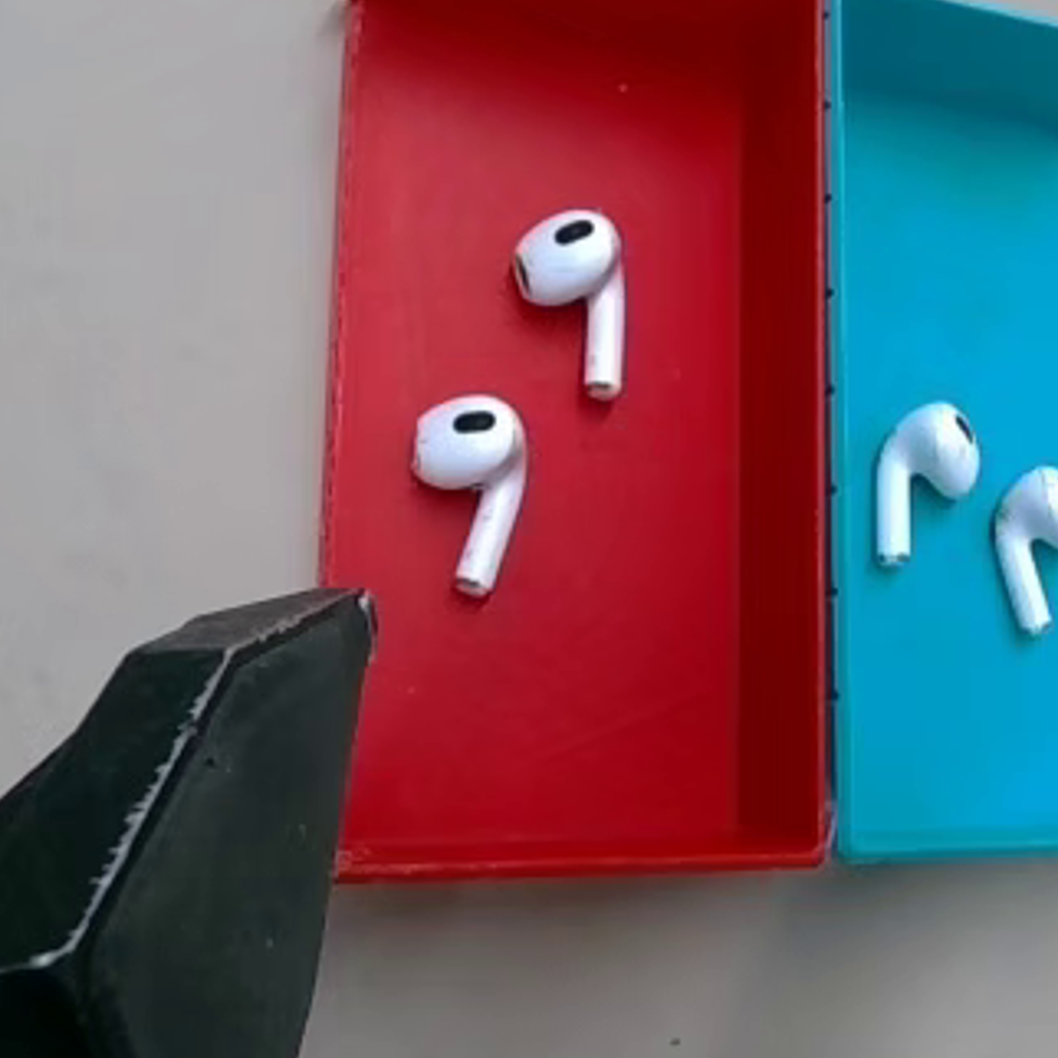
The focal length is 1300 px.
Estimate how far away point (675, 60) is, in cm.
22.9
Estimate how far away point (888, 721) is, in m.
0.23
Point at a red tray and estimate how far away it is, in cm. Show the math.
Location: (609, 717)
Edge pixels: (332, 373), (822, 371)
Size in the image = √((822 − 332)² + (373 − 371)²) = 490 px
Physical size ≈ 7.7 cm
Distance from the camera = focal length × physical size / size in the image = 1300 × 7.7 / 490 = 20.4 cm
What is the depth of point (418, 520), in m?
0.20
